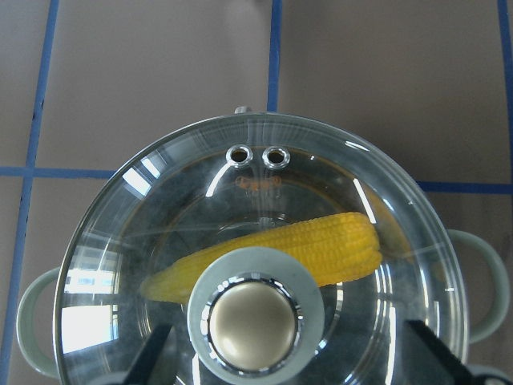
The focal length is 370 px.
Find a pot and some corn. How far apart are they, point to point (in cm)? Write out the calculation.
Pot: pixel (187, 178), depth ≈ 26.2 cm
Corn: pixel (337, 246), depth ≈ 25.9 cm
Offset in the image plane ≈ 11.6 cm
Depth offset = 26.2 − 25.9 = 0.3 cm
Total distance = √(offset in the image plane² + depth offset²) = √(11.6² + 0.3²) = 11.6 cm
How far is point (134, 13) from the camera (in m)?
0.396
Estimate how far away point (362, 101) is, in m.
0.373
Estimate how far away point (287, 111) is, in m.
0.374
